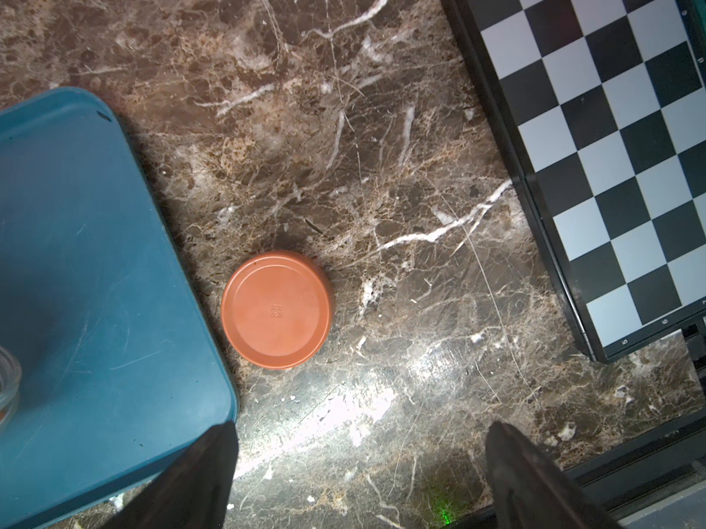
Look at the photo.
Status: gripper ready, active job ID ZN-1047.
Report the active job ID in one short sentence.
The active job ID is ZN-1047.
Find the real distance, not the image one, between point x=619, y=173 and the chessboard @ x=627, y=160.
0.010 m
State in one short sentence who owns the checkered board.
I can't tell who owns it from the photo.
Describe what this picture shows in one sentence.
A round orange-brown lid-like object sits on a brown marbled surface between a blue tray and a black-and-white checkered board, with dark gripper fingers at the bottom edge.
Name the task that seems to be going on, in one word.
Grasping
